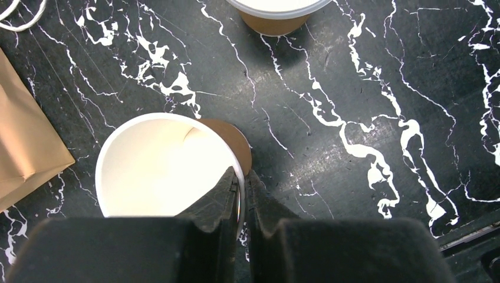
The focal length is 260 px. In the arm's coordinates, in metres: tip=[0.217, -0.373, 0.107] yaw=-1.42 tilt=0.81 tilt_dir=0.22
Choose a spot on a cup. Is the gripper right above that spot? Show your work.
Cup: at (169, 153)
Spot straight below the gripper: (249, 157)
Offset right in the image ≈ -0.059 m
Offset up in the image ≈ 0.006 m
Image right, in the arm's axes = (cos(yaw), sin(yaw)) = (cos(-1.42), sin(-1.42)) = (0.150, -0.989)
Image up, in the arm's axes = (-sin(yaw), cos(yaw)) = (0.989, 0.150)
Move = offset right × image right + offset up × image up = -0.059 × (0.150, -0.989) + 0.006 × (0.989, 0.150) = (-0.003, 0.059) m
New position = tip + move = (0.217, -0.373) + (-0.003, 0.059) = (0.214, -0.314) m
Distance to move = √((-0.003)² + 0.059²) = 0.059 m
Lined up (within 0.02 m)? 0.059 ≥ 0.02, so no
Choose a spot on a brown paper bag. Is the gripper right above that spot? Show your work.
Brown paper bag: at (35, 156)
Spot straight below the gripper: (249, 157)
Offset right in the image ≈ -0.181 m
Offset up in the image ≈ 0.002 m
Image right, in the arm's axes = (cos(yaw), sin(yaw)) = (cos(-1.42), sin(-1.42)) = (0.150, -0.989)
Image up, in the arm's axes = (-sin(yaw), cos(yaw)) = (0.989, 0.150)
Move = offset right × image right + offset up × image up = -0.181 × (0.150, -0.989) + 0.002 × (0.989, 0.150) = (-0.025, 0.179) m
New position = tip + move = (0.217, -0.373) + (-0.025, 0.179) = (0.192, -0.194) m
Distance to move = √((-0.025)² + 0.179²) = 0.181 m
Lined up (within 0.02 m)? 0.181 ≥ 0.02, so no
